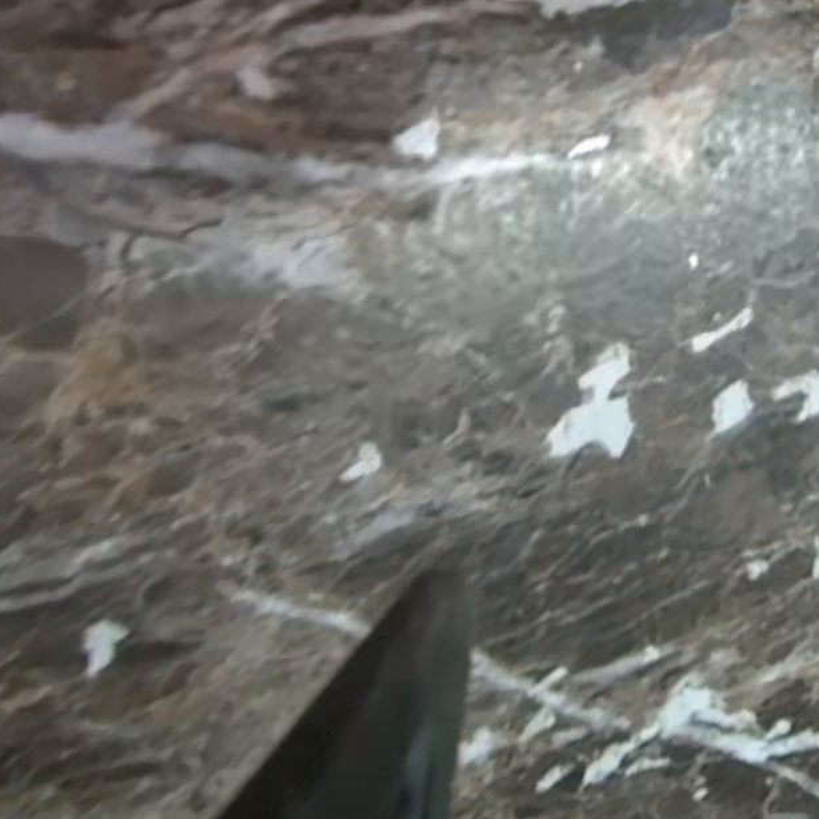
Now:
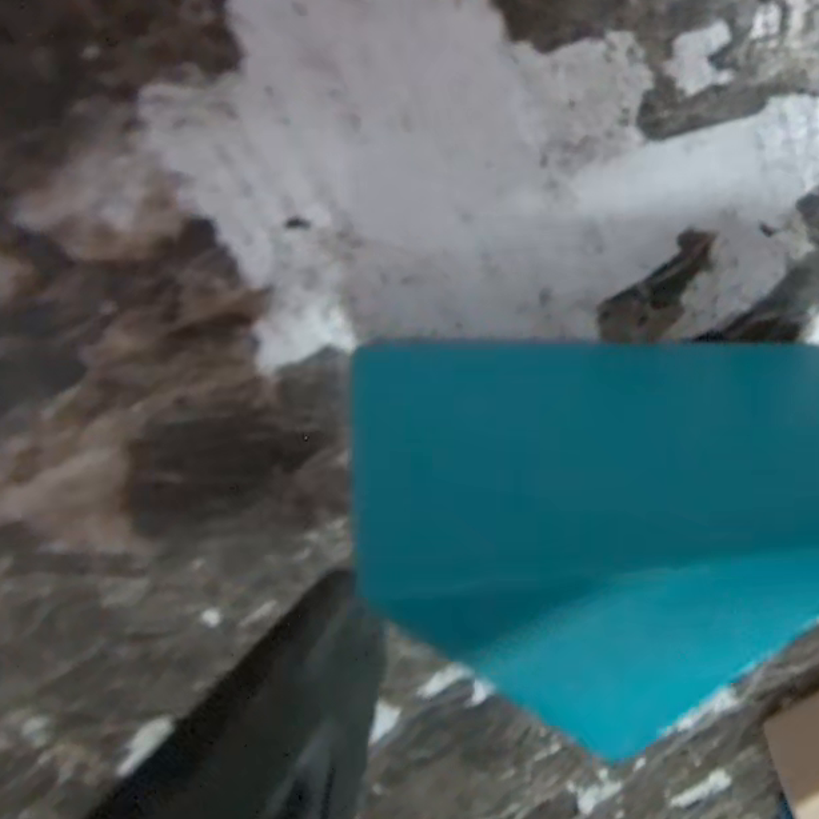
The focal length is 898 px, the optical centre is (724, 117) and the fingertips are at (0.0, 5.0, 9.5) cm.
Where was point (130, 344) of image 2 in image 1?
[760, 12]
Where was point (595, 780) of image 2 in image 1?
out of view
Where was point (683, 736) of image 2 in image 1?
out of view
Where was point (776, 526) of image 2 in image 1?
out of view
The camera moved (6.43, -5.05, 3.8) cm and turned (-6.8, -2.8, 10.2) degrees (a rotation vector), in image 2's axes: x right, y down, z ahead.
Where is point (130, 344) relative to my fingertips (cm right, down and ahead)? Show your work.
In image 1: (760, 12)
Lens distortion: small
With the camera's turn undone = (760, 12) rotated by (6.8, 2.8, -10.2) degrees = (776, -107)
Disparity in x = 776 - 130 = 646 px
Pixels from centre = 776 - 724 = 52 px
Depth = (focal length * move right - pixels from centre * move ahead) / disparity = (898 * 6.43 - 52 * 3.8) / 646 = (5774.14 - 197.6) / 646 = 5576.54 / 646 = 8.6 cm
Right of the camera ≈ -5.7 cm
Down from the camera ≈ 2.0 cm
From the fingertips = (right, down, depth) - fingertips = (-5.7, 2.0, 8.6) - (0.0, 5.0, 9.5) = (-5.7, -3.0, -0.9) cm
Would closing now pinch that exact spot? no
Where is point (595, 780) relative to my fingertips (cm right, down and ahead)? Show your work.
In image 1: out of view, so can't triangulate
Estimated depth ≈ 14.9 cm
Right of the camera ≈ -2.1 cm
Down from the camera ≈ 10.3 cm
From the fingertips = (right, down, depth) - fingertips = (-2.1, 10.3, 14.9) - (0.0, 5.0, 9.5) = (-2.1, 5.3, 5.4) cm
Would closing now pinch that exact spot? no
